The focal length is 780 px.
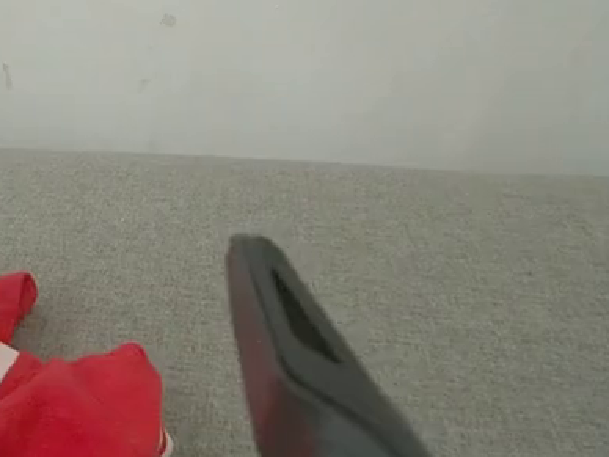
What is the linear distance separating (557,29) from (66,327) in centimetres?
39.1

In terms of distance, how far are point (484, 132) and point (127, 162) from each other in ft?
0.88

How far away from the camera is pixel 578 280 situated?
38.7cm

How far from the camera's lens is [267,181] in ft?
1.44

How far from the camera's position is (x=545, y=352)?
0.34m

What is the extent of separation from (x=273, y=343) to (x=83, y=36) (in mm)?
495

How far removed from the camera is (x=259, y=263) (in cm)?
10.3

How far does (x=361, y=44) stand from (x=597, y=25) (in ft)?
0.47

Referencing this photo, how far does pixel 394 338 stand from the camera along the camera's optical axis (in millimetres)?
329

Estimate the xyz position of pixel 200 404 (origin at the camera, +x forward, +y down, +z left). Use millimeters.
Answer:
(281, 62, 37)

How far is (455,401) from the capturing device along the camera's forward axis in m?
0.31

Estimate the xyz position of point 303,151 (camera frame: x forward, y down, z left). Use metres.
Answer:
(0.595, -0.057, 0.002)

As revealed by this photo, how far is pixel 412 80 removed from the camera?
22.29 inches

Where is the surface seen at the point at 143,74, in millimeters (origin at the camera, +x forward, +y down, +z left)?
(556, -112, 114)

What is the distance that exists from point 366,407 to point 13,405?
5.67 inches

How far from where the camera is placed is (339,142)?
591 millimetres

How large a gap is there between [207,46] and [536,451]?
0.35 metres

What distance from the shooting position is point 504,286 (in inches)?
14.76
